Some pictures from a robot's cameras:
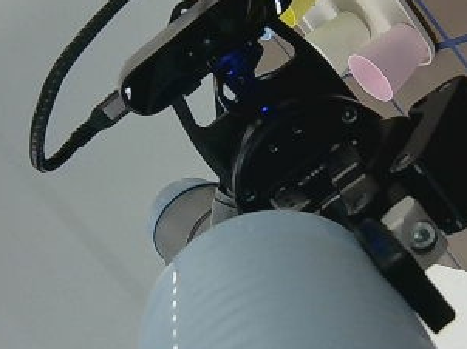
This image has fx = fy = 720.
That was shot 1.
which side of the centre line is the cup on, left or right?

Right.

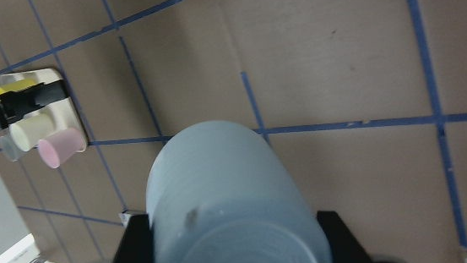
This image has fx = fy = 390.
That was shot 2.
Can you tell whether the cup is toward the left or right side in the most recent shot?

Left.

